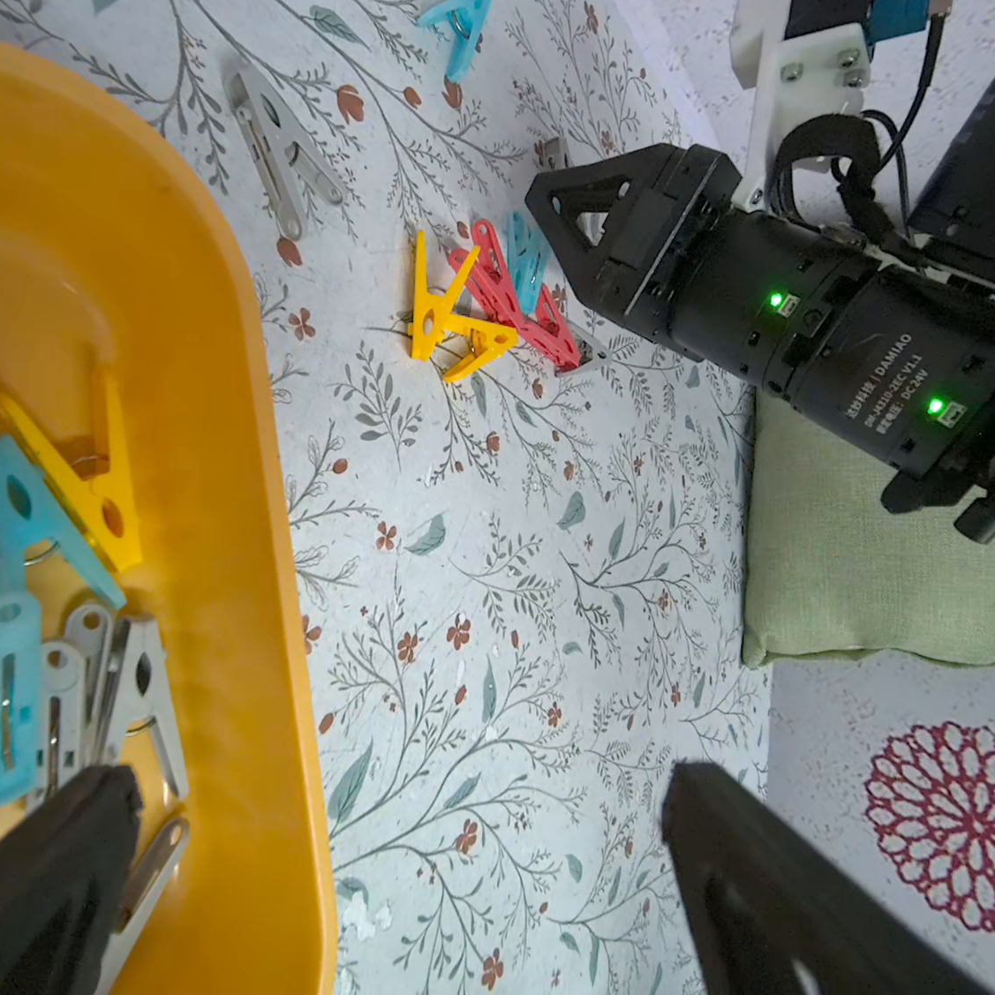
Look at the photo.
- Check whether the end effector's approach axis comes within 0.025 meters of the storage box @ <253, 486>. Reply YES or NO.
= NO
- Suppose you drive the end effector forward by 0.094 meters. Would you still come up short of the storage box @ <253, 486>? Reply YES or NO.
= NO
